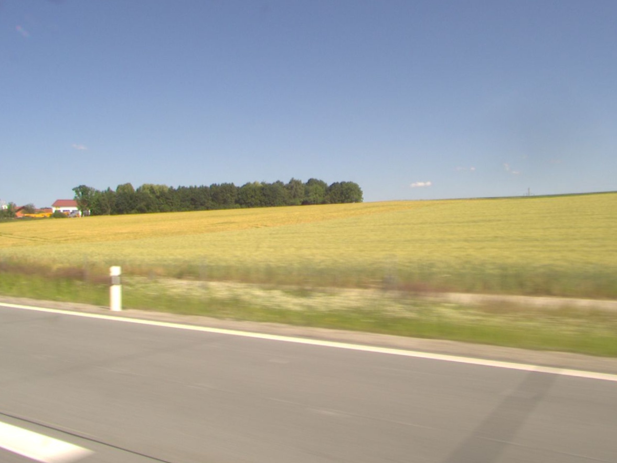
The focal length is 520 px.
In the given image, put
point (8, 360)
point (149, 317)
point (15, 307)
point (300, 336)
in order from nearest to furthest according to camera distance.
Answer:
point (8, 360), point (300, 336), point (149, 317), point (15, 307)

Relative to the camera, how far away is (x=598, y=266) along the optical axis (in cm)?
2090

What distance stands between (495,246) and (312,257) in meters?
11.6

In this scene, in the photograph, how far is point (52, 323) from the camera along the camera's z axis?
10.2m

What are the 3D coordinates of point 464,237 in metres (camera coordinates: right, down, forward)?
(12.58, 0.47, 41.43)

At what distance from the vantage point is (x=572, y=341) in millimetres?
8547

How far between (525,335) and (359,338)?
3016 mm

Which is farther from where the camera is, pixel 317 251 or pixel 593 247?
pixel 317 251

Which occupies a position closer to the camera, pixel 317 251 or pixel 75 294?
pixel 75 294

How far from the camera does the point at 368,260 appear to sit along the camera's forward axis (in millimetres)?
26623

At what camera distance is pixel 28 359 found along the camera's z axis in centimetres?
688

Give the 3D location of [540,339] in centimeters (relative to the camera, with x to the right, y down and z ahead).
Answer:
(407, 183, 897)

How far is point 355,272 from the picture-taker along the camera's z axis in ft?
86.2

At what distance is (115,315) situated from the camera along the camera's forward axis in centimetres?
1131

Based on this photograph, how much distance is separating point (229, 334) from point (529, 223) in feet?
171

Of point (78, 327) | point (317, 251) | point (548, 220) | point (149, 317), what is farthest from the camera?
point (548, 220)

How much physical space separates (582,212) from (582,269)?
5247 centimetres

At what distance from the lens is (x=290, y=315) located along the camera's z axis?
1144cm

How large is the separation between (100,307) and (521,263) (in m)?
17.4

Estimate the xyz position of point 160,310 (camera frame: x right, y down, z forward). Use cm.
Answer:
(-367, 189, 1281)

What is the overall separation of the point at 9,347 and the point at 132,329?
2146mm

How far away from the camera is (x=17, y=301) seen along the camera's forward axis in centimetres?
1450

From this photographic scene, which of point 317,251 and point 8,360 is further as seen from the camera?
point 317,251
